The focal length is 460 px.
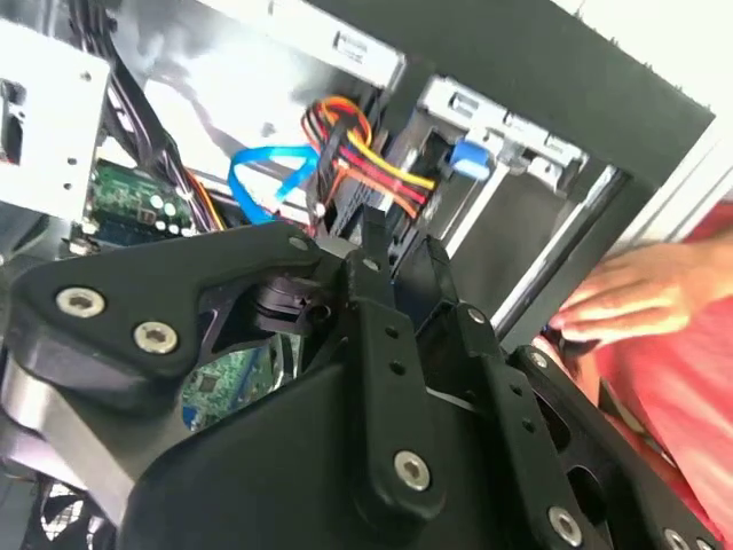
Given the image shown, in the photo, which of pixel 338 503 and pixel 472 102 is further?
pixel 472 102

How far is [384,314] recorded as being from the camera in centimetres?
9.4

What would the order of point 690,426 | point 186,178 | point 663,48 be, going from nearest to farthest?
point 186,178, point 663,48, point 690,426

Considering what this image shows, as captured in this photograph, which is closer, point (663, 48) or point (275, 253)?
point (275, 253)

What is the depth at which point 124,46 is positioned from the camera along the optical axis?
0.749 feet

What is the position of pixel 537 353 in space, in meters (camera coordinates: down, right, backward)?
(0.021, 0.046, -0.121)

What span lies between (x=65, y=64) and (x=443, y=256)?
0.134 m

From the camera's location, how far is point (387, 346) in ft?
0.279

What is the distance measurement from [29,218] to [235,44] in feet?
0.605

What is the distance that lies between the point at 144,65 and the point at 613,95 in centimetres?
22.3

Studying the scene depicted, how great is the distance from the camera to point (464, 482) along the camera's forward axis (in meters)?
0.074

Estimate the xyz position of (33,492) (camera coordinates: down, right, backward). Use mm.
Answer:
(164, -247, -335)

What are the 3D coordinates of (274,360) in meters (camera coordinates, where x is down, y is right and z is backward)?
(0.072, -0.074, -0.373)

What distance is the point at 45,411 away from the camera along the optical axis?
66 millimetres

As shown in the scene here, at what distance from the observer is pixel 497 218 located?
0.283m

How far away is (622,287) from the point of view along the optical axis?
42.7cm

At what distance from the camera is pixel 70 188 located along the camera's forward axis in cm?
16.2

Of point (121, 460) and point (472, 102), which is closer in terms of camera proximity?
point (121, 460)

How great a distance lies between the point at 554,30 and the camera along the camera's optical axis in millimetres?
155

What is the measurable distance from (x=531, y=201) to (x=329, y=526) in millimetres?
228

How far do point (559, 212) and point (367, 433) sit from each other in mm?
187

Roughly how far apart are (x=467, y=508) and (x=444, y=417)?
0.062 feet

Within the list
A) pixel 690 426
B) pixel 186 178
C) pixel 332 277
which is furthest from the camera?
pixel 690 426
